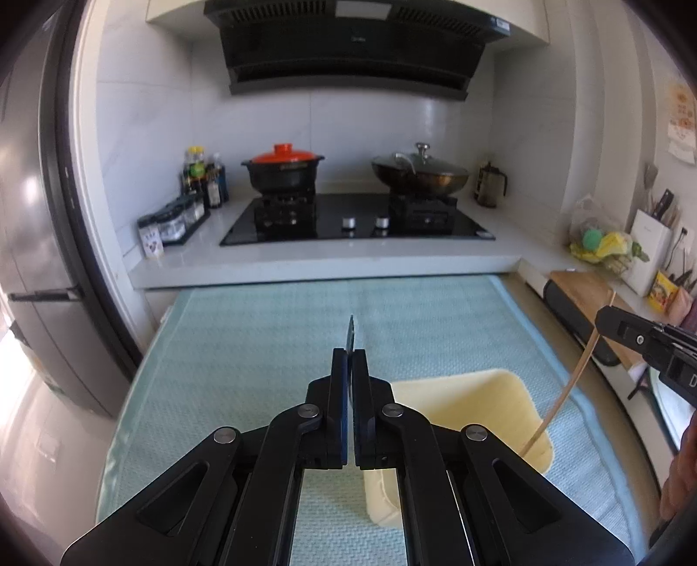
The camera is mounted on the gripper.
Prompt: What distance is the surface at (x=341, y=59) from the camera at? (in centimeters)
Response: 64.3 centimeters or so.

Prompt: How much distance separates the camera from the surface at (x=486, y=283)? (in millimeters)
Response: Maybe 585 millimeters.

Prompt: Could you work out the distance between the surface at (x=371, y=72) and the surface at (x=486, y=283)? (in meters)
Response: I'd say 0.786 meters.

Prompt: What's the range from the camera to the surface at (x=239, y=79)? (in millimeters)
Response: 672 millimeters from the camera.

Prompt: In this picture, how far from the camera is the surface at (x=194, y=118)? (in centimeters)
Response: It's roughly 77.8 centimeters from the lens.

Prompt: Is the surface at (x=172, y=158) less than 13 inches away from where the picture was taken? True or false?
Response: false

